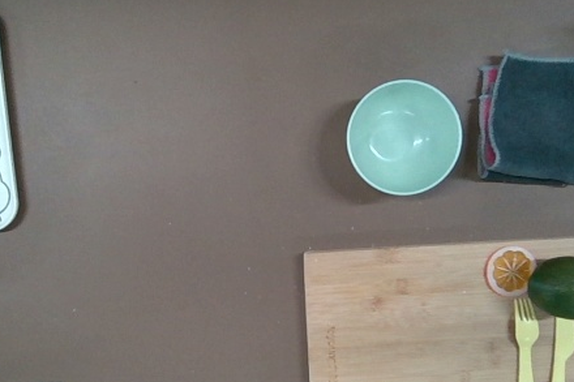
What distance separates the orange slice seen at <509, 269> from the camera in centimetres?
around 56.6 cm
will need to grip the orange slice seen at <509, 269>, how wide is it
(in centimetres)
around 5.0 cm
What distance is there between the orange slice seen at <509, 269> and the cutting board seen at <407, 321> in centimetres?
around 12.8 cm
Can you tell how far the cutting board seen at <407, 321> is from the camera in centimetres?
around 57.9 cm
